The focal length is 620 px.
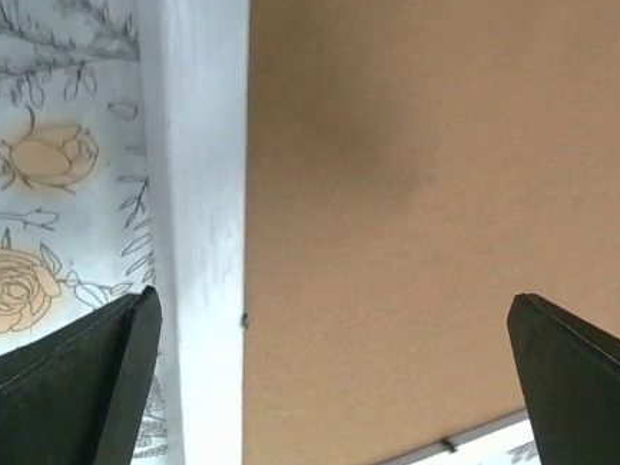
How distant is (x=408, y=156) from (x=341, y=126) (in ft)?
0.084

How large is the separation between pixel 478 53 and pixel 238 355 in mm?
112

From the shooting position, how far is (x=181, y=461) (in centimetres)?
19.7

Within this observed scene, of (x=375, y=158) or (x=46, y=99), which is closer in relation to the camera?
(x=46, y=99)

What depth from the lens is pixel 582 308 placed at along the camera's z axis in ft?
0.861

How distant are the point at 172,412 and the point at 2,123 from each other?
9.8 centimetres

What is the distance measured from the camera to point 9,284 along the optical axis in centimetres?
16.1

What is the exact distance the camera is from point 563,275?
24.3 cm

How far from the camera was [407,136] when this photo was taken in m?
0.175

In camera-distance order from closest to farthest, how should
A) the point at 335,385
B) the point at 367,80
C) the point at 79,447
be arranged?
the point at 79,447 → the point at 367,80 → the point at 335,385

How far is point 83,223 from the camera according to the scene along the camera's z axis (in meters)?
0.162

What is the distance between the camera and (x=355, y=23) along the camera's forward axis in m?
0.153

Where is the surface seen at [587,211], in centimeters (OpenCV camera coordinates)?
(10.6, -0.8, 22.9)

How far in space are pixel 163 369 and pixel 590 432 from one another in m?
0.125

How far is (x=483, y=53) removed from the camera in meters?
0.172

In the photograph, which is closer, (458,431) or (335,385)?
(335,385)

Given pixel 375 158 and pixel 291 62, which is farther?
pixel 375 158

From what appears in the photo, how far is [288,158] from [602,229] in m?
0.145

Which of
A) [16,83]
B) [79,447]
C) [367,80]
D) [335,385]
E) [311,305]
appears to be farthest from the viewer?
[335,385]

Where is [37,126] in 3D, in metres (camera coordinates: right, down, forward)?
(-0.063, -0.025, 0.145)

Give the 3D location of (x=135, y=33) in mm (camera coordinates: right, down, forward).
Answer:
(-40, -46, 144)

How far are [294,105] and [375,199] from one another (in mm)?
41

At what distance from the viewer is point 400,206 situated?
18.7 centimetres
